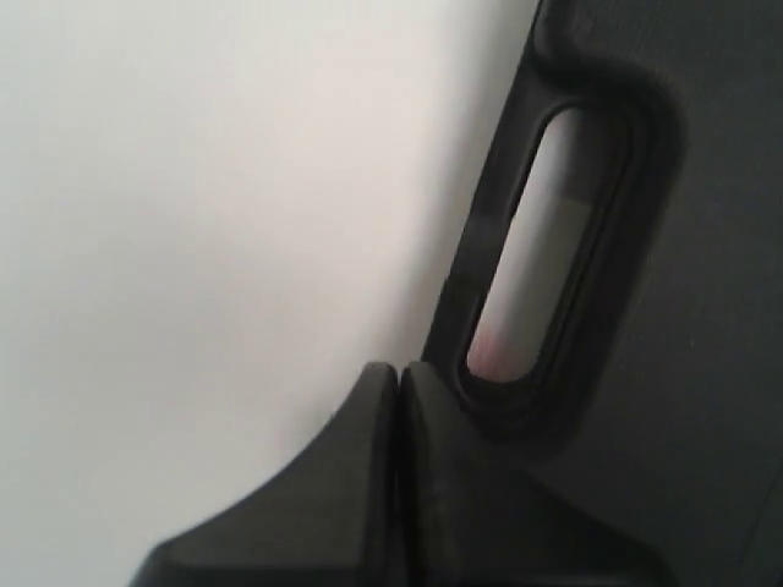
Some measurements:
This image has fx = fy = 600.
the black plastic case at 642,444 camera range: 168 millimeters.
